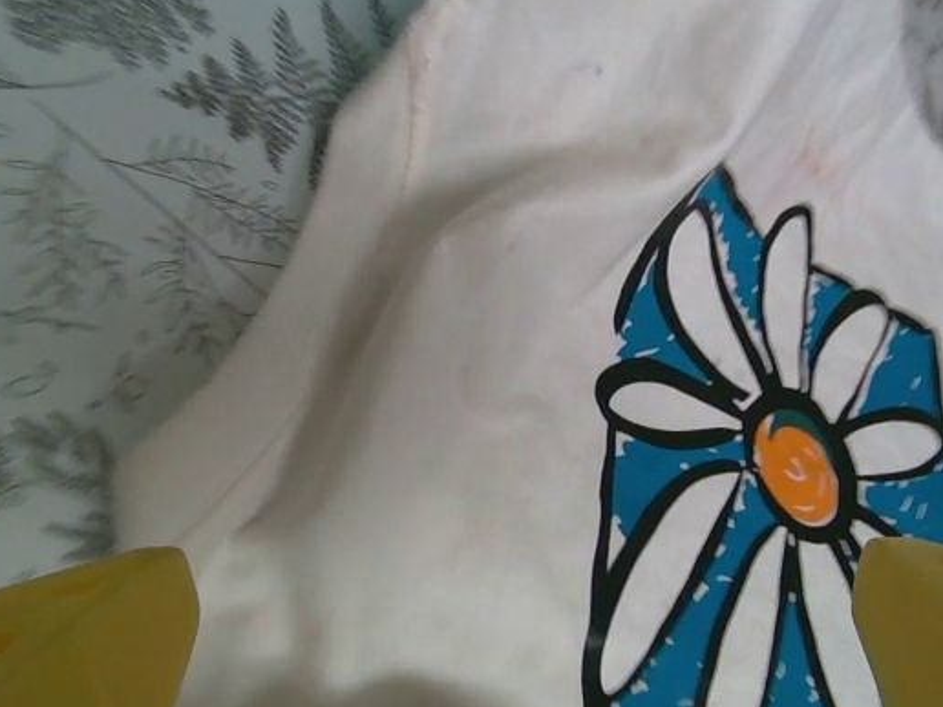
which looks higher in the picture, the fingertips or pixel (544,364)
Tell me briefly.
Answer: Pixel (544,364) is higher in the picture.
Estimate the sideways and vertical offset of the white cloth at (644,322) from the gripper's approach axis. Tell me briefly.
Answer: Move the gripper 0.048 metres right and 0.048 metres down.
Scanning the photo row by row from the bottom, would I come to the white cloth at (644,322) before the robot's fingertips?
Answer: No.
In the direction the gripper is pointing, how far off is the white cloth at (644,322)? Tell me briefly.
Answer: Approximately 0.172 metres.
